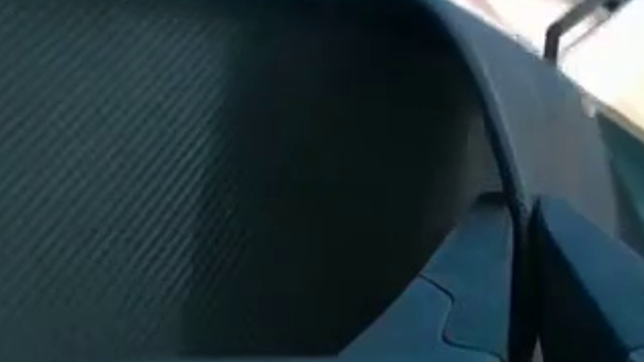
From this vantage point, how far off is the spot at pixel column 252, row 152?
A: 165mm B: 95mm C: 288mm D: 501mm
A
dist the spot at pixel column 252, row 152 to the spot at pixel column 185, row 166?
16mm
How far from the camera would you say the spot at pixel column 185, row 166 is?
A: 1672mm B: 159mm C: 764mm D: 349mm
B
